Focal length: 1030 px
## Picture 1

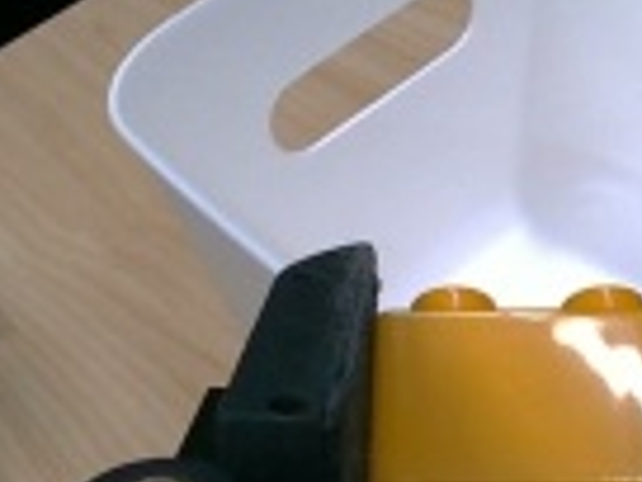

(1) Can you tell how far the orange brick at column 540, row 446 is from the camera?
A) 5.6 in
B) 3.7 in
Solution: B) 3.7 in
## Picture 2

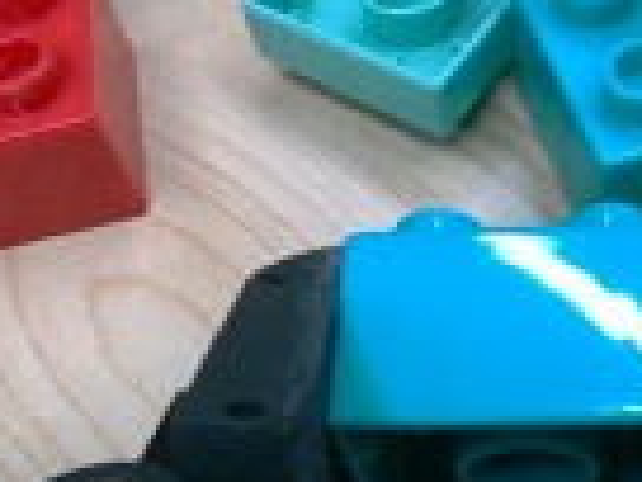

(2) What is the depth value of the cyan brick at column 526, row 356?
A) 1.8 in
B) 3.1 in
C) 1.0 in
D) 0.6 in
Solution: B) 3.1 in
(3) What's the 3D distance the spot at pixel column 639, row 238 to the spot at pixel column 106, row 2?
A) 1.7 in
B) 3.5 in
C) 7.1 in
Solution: B) 3.5 in
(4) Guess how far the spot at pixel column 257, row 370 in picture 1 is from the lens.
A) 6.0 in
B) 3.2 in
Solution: B) 3.2 in
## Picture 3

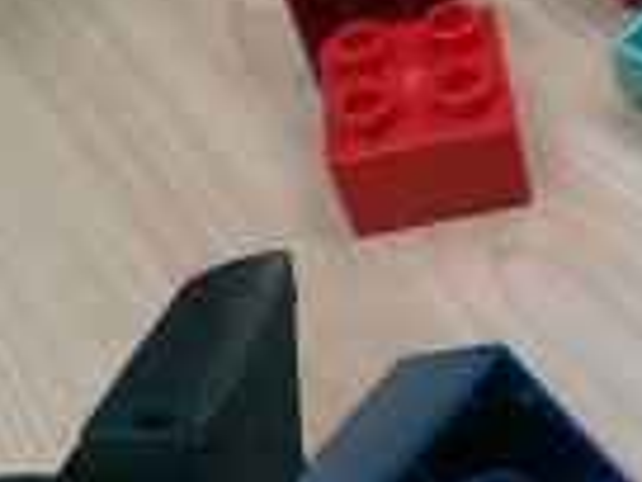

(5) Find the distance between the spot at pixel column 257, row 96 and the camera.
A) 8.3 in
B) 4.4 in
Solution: A) 8.3 in
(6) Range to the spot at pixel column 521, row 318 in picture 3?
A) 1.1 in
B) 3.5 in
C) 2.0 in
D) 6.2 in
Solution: D) 6.2 in
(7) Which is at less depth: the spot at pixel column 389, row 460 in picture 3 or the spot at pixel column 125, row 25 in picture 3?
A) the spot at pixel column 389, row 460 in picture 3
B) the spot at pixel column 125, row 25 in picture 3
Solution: A) the spot at pixel column 389, row 460 in picture 3
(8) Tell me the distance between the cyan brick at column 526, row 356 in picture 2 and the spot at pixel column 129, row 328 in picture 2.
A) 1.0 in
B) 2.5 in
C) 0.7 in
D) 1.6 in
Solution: B) 2.5 in
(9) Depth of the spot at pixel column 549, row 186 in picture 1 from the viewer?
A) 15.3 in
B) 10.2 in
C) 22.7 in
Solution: A) 15.3 in
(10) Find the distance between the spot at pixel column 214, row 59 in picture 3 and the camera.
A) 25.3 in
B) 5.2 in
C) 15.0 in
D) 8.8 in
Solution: D) 8.8 in
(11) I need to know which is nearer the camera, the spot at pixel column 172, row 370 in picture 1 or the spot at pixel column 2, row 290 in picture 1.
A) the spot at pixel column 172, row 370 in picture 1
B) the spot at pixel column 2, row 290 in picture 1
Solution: A) the spot at pixel column 172, row 370 in picture 1
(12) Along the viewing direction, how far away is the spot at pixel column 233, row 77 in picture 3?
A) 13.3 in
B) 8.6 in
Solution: B) 8.6 in
